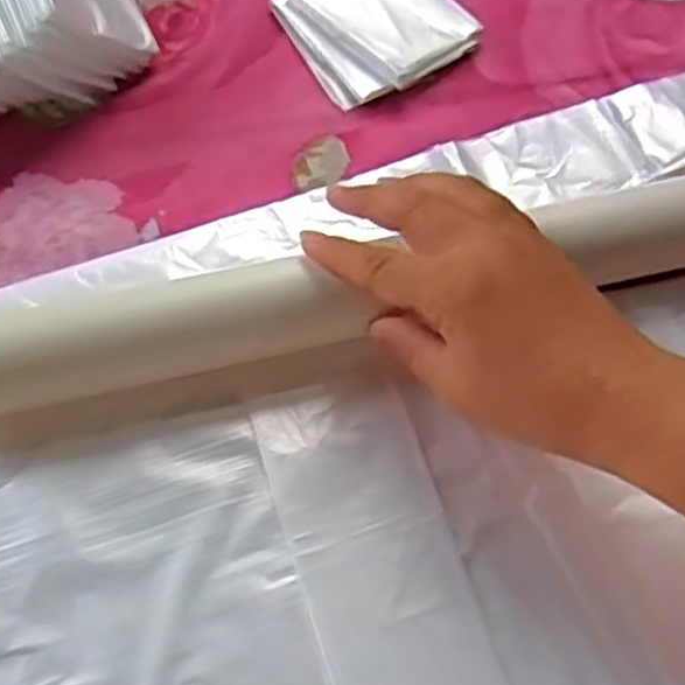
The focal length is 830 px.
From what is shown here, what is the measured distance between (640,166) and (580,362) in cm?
16.7

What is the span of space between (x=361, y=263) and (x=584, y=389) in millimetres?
94

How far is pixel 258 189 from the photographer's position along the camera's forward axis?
40.5 centimetres

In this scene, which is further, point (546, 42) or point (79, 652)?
point (546, 42)

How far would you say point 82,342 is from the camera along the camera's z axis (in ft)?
1.10

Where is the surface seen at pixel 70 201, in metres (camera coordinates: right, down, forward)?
(-0.129, -0.066, 0.396)

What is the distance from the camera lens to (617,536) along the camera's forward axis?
1.089ft

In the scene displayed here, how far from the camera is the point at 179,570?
0.32 m

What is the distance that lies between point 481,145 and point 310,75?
0.321ft

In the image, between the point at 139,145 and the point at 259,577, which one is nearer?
the point at 259,577

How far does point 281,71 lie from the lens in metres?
0.44

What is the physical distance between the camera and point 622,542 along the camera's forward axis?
1.085 ft

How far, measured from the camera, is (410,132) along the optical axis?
16.63 inches

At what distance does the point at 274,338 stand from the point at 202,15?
0.21m

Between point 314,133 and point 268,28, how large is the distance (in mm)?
75

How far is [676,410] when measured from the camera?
270 mm

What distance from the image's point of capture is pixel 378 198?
335mm

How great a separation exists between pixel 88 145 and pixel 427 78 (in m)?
0.17

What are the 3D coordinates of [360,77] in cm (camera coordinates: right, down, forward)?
(0.8, -13.2, 43.1)

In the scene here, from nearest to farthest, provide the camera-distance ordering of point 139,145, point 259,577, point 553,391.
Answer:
point 553,391 → point 259,577 → point 139,145

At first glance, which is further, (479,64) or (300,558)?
(479,64)

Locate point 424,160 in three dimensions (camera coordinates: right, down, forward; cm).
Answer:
(3.9, -8.6, 40.7)

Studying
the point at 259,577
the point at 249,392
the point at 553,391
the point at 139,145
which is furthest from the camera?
the point at 139,145
